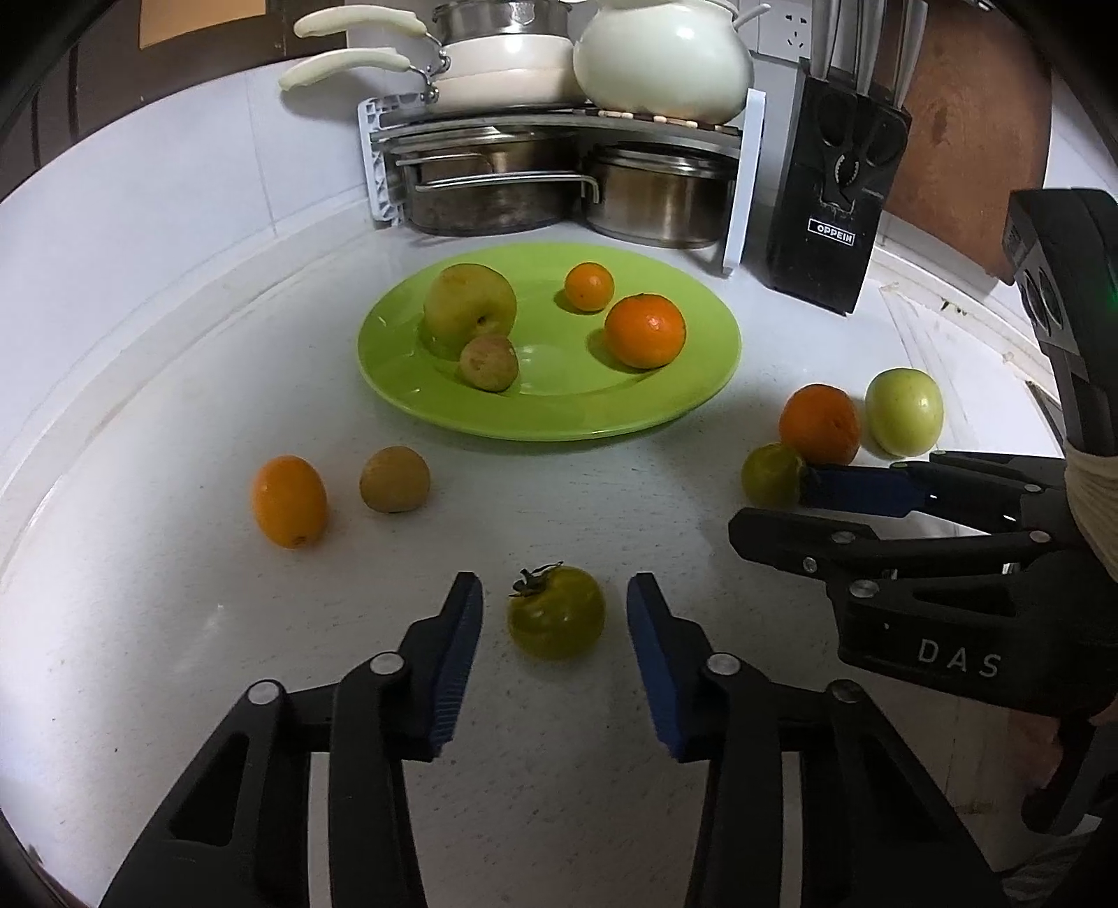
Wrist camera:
The real-world width of the small brown fruit at x=490, y=362 is close to 2.8 cm.
The real-world width of the green tomato is close to 2.8 cm.
Out of the black knife block and the green tomato, the one further from the camera is the black knife block.
Comparing the brown round fruit at x=393, y=479 and the green plate, the more distant object is the green plate.
Checking the mandarin against the kumquat, the one with less depth is the kumquat.
The straight-line distance between the mandarin at x=645, y=330 and the green tomato at x=556, y=620 is 14.0 cm.
Straight-line distance, the yellow-green apple at x=470, y=302 to the small brown fruit at x=490, y=362: 3.7 cm.
